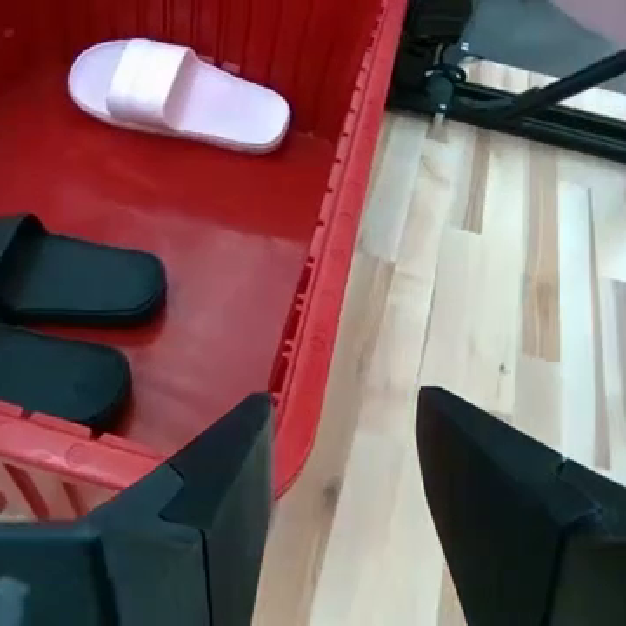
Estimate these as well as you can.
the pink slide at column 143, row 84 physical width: 3.8 inches.
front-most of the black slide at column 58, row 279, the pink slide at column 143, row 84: The black slide.
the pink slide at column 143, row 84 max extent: 9.8 inches.
